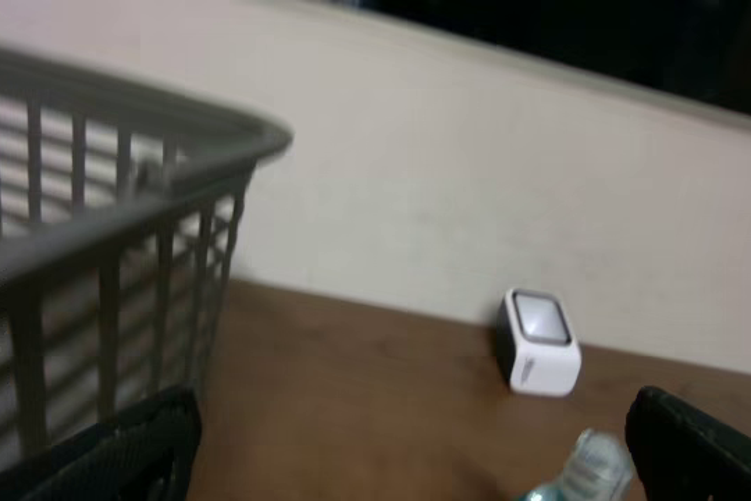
distance from fingertips to the grey basket near <91, 269>: 131 millimetres.
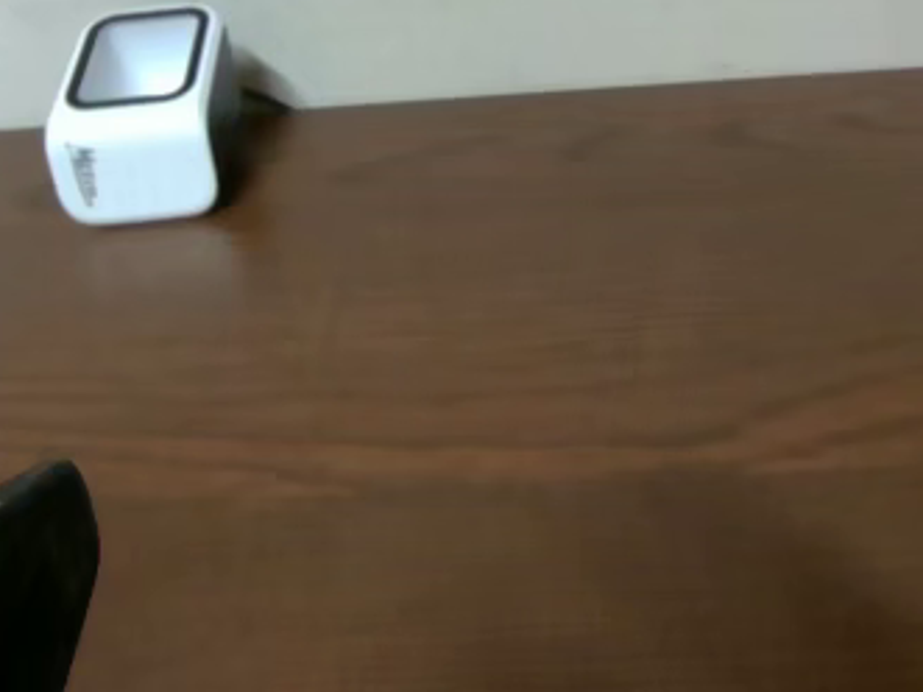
distance from fingertips to the boxy white scanner near <143, 118>: 448 millimetres.
